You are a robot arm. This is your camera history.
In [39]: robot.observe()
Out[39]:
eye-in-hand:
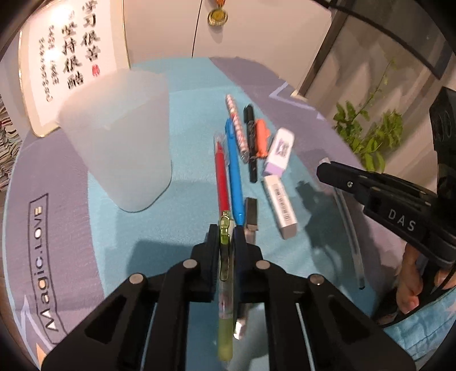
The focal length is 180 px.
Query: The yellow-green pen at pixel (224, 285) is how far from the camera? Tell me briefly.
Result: Roughly 9.9 cm from the viewpoint.
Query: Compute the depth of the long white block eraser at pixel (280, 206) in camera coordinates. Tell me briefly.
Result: Looks like 15.9 cm.
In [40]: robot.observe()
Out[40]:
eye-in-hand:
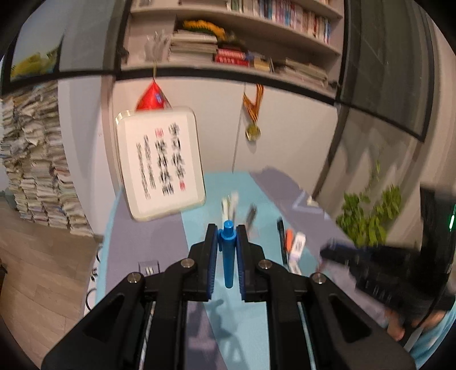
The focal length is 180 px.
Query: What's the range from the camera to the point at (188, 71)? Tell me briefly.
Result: 53.8 cm or so.
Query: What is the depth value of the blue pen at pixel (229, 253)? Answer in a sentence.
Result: The camera is 12.3 cm from the blue pen at pixel (229, 253).
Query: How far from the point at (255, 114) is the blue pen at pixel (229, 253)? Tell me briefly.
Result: roughly 64.1 cm
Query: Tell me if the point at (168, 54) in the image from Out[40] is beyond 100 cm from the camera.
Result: no
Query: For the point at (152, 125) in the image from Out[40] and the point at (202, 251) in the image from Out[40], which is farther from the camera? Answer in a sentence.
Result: My answer is the point at (152, 125) in the image from Out[40].
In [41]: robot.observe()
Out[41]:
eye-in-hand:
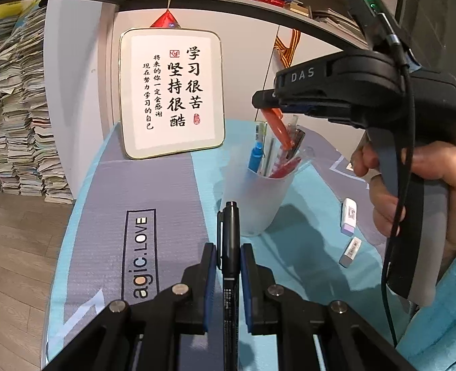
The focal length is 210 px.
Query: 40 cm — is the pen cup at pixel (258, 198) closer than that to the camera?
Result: yes
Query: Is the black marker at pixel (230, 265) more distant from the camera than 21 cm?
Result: no
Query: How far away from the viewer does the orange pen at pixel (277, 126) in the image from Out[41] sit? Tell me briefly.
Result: Somewhere near 18.5 cm.
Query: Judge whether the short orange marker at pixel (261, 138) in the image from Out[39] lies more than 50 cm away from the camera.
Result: no
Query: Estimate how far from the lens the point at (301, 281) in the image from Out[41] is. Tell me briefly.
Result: 20.8 cm, roughly.
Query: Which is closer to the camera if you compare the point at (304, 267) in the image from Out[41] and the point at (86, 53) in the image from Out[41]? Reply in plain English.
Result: The point at (304, 267) in the image from Out[41], it seems.
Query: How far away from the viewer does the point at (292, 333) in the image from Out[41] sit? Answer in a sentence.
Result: The point at (292, 333) in the image from Out[41] sits about 5.0 cm away.
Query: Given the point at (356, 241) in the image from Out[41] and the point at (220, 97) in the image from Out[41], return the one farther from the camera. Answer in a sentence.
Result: The point at (220, 97) in the image from Out[41] is farther.
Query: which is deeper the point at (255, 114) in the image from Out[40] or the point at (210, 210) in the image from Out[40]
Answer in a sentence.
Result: The point at (255, 114) in the image from Out[40] is further.
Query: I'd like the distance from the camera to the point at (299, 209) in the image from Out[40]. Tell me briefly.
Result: Somewhere near 46.8 cm.
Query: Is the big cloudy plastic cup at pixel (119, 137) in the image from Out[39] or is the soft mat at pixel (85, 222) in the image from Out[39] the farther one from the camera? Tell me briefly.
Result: The soft mat, I'd say.
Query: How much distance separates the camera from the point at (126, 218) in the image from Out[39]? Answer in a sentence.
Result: The camera is 13.3 cm from the point at (126, 218) in the image from Out[39].
